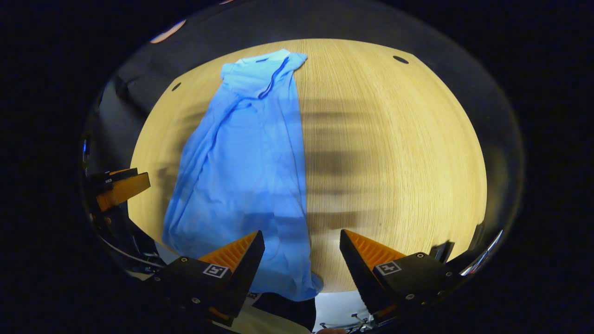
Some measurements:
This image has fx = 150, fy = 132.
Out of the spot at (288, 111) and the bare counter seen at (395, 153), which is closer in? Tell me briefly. Should be the bare counter seen at (395, 153).
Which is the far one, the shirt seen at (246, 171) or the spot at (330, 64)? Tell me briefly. I'd go with the spot at (330, 64).
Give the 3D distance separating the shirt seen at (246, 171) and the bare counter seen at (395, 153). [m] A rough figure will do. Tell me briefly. The distance is about 0.21 m.
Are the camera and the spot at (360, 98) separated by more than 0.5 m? no
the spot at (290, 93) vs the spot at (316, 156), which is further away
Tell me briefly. the spot at (290, 93)
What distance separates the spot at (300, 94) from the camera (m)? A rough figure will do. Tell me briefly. 0.23 m or so.
